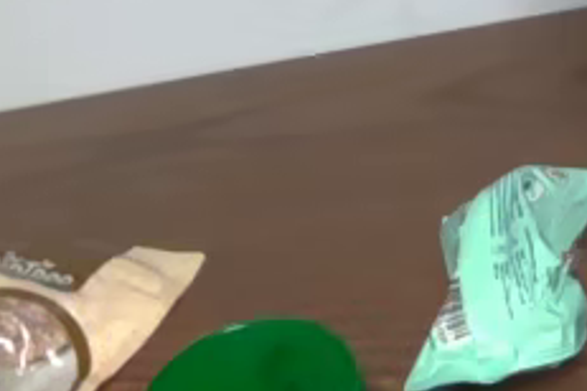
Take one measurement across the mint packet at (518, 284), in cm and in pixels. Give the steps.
Actual size ≈ 4.9 cm
Opposite edges: (449, 273), (585, 295)
Size in pixels = √((585 − 449)² + (295 − 273)²) = 138 px
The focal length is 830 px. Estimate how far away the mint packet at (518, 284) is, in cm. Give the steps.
Distance = focal length × actual size ÷ size in pixels = 830 × 4.9 ÷ 138 = 29.5 cm
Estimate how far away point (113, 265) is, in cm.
42.9
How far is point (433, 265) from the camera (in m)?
0.39
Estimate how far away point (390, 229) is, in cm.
42.5
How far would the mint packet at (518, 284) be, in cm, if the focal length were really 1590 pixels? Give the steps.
Distance = focal length × actual size ÷ size in pixels = 1590 × 4.9 ÷ 138 = 56.5 cm
